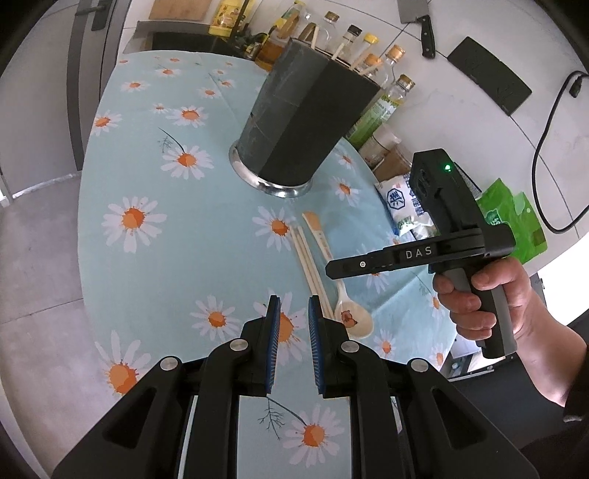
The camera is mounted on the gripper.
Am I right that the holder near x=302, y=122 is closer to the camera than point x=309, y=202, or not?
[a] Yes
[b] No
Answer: a
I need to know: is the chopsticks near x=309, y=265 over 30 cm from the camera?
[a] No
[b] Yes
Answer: a
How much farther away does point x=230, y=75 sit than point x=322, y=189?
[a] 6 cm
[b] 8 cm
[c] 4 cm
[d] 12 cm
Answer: b
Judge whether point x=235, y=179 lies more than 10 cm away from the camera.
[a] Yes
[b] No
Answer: a
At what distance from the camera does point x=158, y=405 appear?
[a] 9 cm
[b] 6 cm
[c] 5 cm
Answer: c
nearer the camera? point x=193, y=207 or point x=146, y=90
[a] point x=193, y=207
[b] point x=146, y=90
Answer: a
